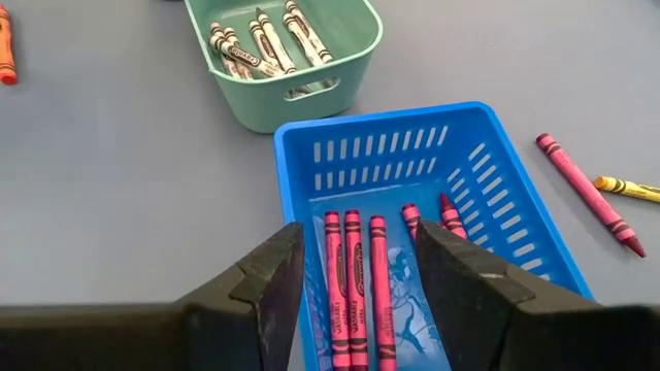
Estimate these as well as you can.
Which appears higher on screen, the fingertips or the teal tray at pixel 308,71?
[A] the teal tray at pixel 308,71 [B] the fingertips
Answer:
A
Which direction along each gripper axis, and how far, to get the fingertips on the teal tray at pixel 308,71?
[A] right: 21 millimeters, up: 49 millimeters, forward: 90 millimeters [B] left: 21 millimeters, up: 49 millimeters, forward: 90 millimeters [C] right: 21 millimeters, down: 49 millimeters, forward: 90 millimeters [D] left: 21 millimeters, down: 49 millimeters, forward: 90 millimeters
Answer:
B
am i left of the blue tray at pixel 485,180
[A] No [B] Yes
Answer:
B
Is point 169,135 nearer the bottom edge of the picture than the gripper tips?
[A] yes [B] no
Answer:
B
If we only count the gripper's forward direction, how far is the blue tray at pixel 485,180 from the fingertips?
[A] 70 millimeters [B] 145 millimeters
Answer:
A
